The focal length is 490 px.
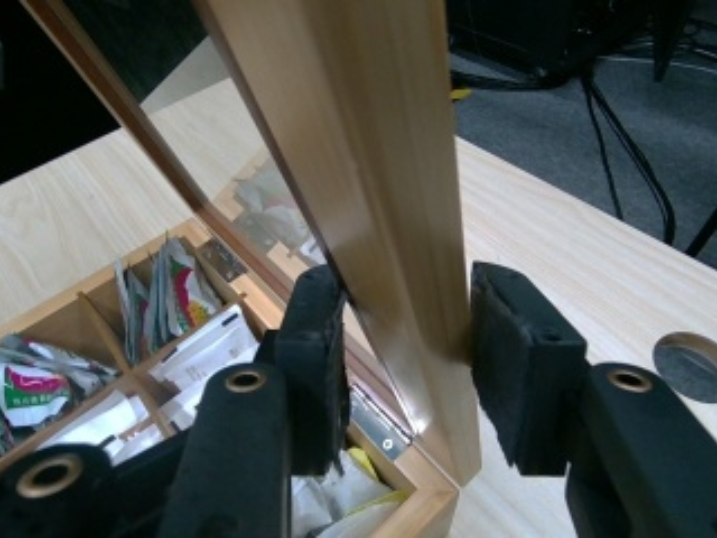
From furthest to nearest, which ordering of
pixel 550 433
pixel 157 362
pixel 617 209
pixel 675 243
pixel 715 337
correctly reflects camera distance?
pixel 617 209 > pixel 675 243 > pixel 715 337 > pixel 157 362 > pixel 550 433

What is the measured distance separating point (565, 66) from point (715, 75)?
53.5 centimetres

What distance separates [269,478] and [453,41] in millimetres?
1869

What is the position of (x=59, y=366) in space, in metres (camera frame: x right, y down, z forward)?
(-0.154, 0.050, 0.251)

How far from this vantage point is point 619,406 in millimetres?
62

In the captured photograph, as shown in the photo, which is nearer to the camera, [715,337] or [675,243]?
[715,337]

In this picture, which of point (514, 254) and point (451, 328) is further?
point (514, 254)

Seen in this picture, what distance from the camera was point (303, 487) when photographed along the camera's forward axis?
206 millimetres

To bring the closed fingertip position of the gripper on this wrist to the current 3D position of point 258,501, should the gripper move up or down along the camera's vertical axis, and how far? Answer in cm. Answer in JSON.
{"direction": "down", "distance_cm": 1.7}

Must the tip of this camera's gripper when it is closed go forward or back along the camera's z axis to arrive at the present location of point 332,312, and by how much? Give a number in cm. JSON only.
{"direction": "back", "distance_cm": 3.0}

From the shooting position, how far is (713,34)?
1.740 metres

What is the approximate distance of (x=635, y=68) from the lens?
5.446 ft

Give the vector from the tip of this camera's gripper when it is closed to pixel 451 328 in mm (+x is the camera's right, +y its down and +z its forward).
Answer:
(7, 4, -24)

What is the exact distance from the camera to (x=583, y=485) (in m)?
0.072

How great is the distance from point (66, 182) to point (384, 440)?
1.400 ft

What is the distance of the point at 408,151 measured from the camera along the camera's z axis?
0.056m

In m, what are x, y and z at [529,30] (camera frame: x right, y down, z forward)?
(0.535, -0.745, 1.504)

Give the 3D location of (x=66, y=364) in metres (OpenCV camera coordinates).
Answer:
(-0.149, 0.049, 0.249)

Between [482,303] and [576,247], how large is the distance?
1.040 ft

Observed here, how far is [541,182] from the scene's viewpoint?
422 millimetres

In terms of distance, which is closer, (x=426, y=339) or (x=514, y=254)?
(x=426, y=339)

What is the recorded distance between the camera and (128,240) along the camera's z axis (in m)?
0.416

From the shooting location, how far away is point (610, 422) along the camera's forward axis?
2.37 inches

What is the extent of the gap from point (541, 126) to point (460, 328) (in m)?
1.573

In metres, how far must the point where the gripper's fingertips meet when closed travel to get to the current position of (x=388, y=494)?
0.149

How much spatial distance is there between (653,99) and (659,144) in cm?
23.6

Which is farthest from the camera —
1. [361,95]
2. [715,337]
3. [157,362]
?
[715,337]
